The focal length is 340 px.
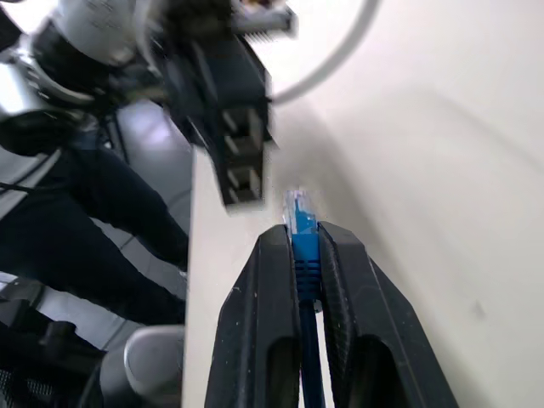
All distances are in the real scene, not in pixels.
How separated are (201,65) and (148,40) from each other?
0.053 m

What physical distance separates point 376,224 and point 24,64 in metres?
0.275

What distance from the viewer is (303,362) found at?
7.5 centimetres

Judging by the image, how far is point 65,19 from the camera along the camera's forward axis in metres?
0.215

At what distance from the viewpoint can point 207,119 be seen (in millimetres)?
130

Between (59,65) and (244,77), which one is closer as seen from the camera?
(244,77)

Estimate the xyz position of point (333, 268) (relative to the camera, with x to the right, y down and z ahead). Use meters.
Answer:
(0.014, 0.014, 0.072)

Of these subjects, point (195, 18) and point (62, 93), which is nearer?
point (195, 18)

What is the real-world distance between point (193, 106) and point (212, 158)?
23mm

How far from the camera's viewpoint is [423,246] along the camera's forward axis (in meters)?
0.193

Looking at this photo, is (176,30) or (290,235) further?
(176,30)

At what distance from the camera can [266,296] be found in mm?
64

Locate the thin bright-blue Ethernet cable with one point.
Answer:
[305,256]

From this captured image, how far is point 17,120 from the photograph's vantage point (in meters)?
0.247

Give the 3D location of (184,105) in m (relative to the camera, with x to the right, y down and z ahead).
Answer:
(-0.035, -0.041, 0.141)

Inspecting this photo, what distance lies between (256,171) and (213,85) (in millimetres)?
42

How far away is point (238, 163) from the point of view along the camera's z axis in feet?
0.462

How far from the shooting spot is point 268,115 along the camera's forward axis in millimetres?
129
